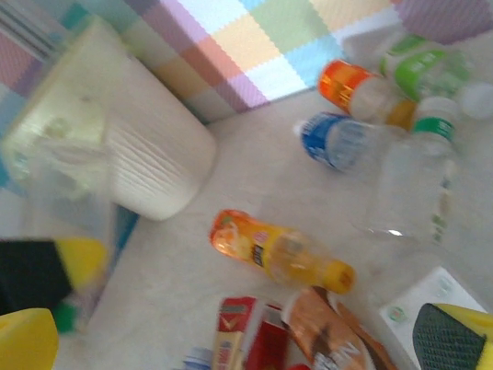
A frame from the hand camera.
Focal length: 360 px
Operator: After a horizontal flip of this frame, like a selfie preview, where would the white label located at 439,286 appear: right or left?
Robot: Left.
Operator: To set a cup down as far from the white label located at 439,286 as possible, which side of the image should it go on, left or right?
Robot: Left.
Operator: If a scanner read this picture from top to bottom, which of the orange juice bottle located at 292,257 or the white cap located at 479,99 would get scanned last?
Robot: The orange juice bottle.
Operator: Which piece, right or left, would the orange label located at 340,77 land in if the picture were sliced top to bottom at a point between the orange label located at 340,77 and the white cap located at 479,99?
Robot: Left.
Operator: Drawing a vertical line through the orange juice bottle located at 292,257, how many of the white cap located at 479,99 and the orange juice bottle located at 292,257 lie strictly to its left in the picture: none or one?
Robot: None.
